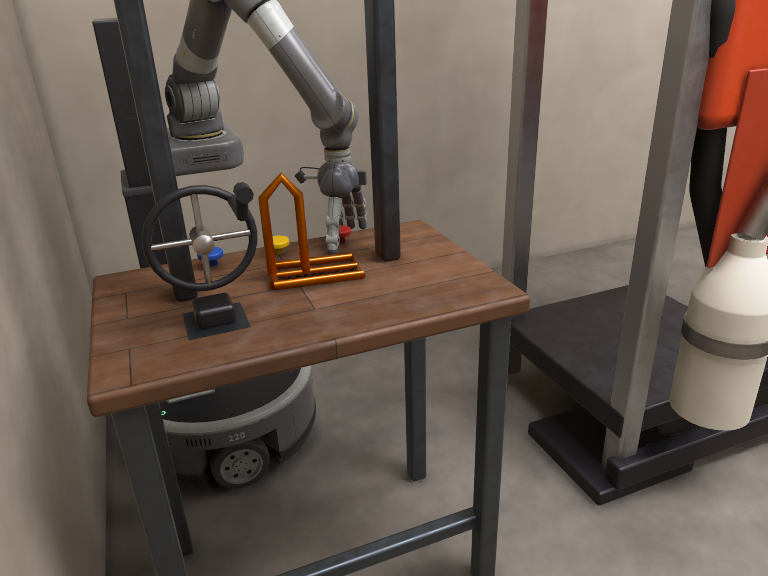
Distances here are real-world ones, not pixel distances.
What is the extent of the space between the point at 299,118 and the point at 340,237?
4.338ft

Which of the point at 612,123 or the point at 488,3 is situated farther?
the point at 612,123

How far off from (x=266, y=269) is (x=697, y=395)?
1143mm

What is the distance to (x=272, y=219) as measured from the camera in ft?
8.929

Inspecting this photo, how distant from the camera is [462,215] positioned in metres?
3.089

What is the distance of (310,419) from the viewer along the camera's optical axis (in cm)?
203.1

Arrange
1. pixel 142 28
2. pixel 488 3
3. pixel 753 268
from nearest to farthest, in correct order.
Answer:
pixel 142 28 → pixel 753 268 → pixel 488 3

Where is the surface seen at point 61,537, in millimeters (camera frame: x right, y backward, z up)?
(-657, -1256, -508)

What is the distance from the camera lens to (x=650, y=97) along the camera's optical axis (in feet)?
10.630

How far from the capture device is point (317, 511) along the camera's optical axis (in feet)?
5.898

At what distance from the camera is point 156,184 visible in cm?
110.9

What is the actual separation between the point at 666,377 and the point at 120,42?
1.749 metres

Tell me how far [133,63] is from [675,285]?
9.029 ft

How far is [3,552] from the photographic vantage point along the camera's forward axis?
2.977ft

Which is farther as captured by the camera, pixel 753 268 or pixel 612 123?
pixel 612 123

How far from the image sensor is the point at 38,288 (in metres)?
1.537

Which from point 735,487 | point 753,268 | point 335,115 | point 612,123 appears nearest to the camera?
point 335,115

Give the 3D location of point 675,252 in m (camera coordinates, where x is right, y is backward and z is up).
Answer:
(1.602, -3.391, 0.195)

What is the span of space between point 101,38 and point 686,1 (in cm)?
129.3

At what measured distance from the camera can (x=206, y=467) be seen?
185.7cm

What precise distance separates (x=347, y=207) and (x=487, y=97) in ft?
5.348

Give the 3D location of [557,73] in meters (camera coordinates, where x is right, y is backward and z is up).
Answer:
(0.836, -2.972, 1.033)

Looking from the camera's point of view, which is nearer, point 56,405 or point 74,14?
point 56,405
